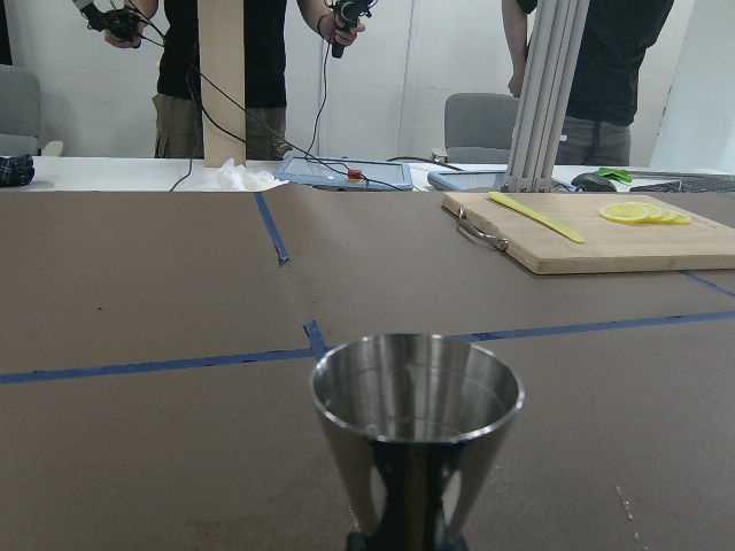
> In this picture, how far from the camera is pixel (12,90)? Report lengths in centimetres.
About 194.3 centimetres.
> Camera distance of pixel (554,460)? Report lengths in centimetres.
About 27.6 centimetres.
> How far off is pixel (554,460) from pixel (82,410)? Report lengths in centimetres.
About 24.9 centimetres.
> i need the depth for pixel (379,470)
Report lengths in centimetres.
About 15.7 centimetres.
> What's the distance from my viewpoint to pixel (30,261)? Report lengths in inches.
About 17.8 inches.
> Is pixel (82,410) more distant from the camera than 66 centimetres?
No.
